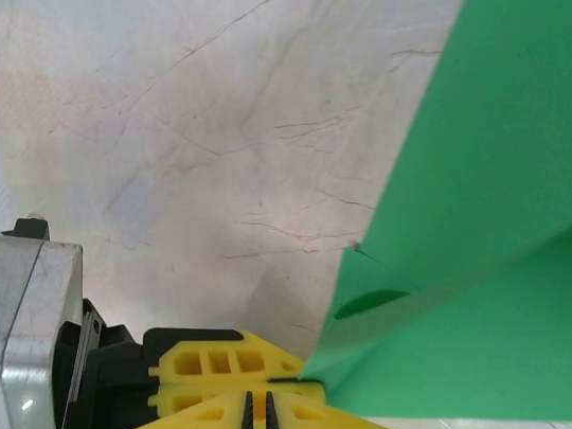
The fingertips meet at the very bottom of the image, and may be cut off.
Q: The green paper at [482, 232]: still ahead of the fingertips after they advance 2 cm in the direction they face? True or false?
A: true
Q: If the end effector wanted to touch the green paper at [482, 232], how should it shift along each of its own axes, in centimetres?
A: right by 6.5 cm; up by 2.6 cm; forward by 4.3 cm
